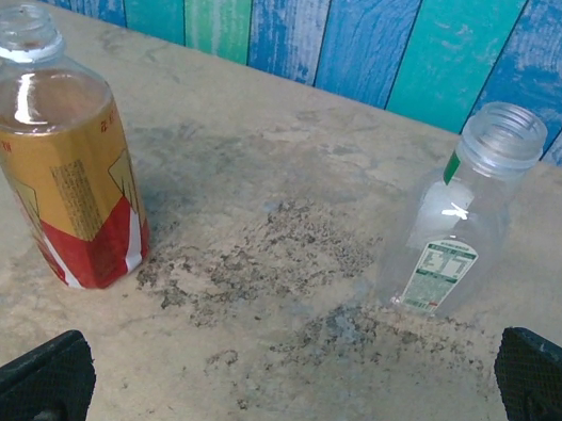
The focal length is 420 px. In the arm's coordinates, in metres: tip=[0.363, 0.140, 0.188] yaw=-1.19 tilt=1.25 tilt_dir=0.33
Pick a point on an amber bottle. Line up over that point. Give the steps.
Amber bottle: at (60, 163)
Where the gripper would land: below the picture
Offset right in the picture ≈ -0.114 m
Offset up in the picture ≈ 0.124 m
Picture right, in the arm's axes = (cos(yaw), sin(yaw)) = (cos(-1.19), sin(-1.19)) = (0.372, -0.928)
Picture up, in the arm's axes = (-sin(yaw), cos(yaw)) = (0.928, 0.372)
Move = offset right · picture right + offset up · picture up = -0.114 · (0.372, -0.928) + 0.124 · (0.928, 0.372) = (0.073, 0.152) m
Goal = tip + move = (0.363, 0.140) + (0.073, 0.152) = (0.436, 0.292) m
Length of the move = √(0.073² + 0.152²) = 0.169 m
Lined up to begin with (within 0.02 m)? 0.169 ≥ 0.02, so no
